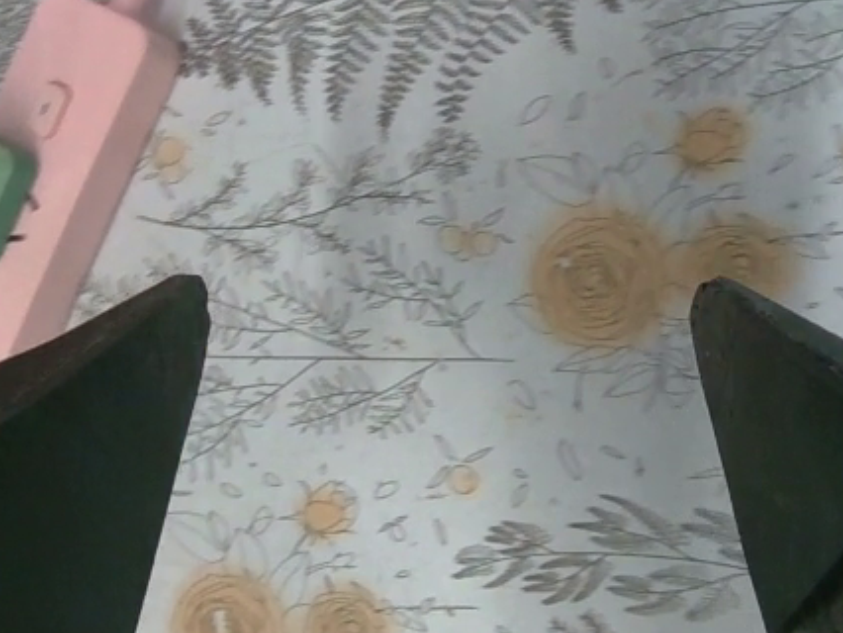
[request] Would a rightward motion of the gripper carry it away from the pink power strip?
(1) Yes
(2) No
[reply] 1
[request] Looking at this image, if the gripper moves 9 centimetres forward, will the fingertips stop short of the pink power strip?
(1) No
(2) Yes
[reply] 2
